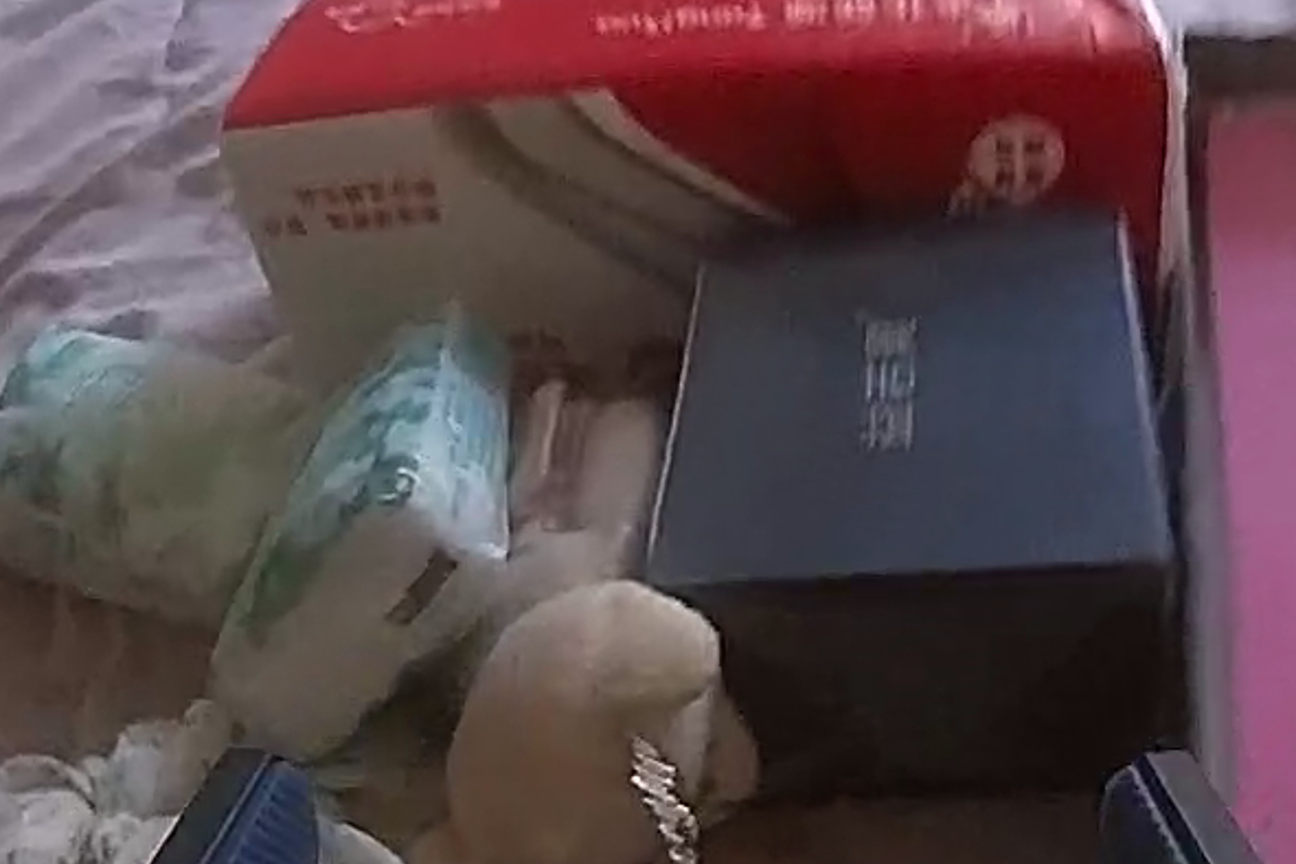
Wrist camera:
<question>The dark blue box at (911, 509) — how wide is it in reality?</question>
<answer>2.9 inches</answer>
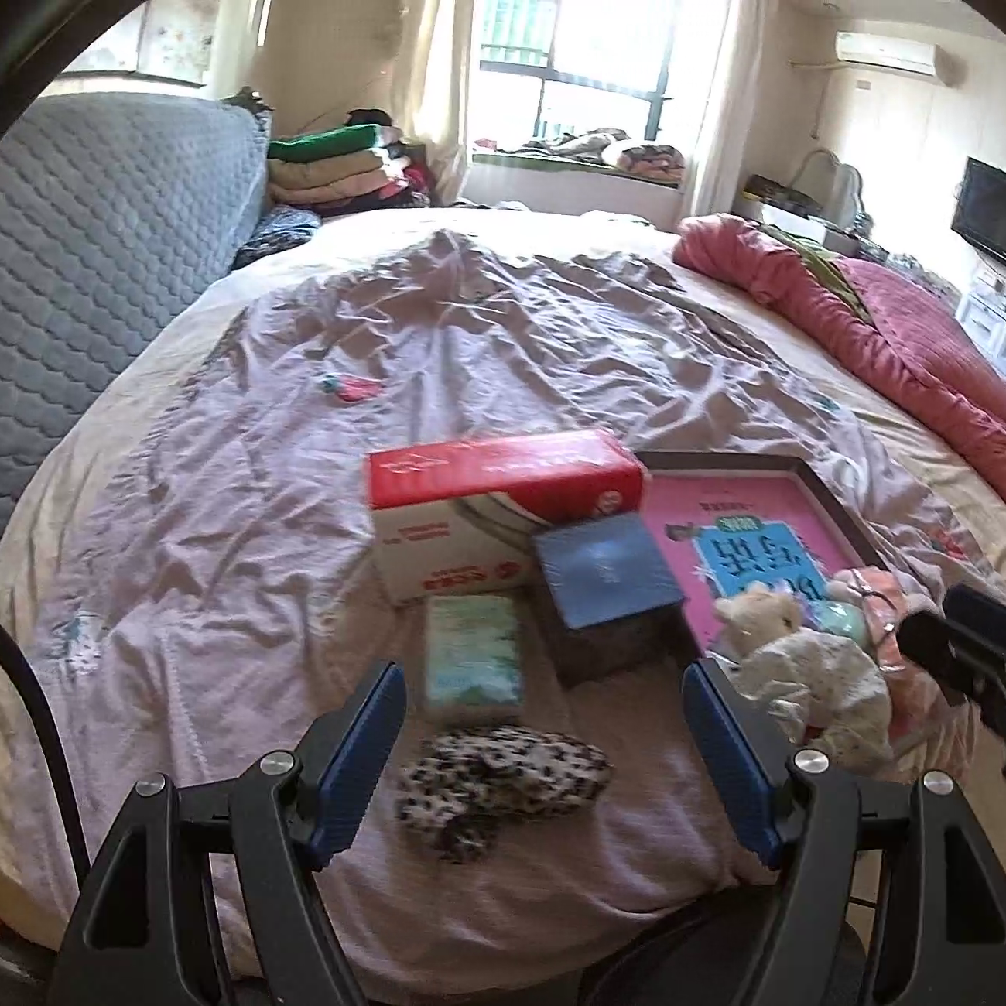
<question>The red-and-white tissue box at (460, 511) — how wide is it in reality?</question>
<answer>3.9 inches</answer>
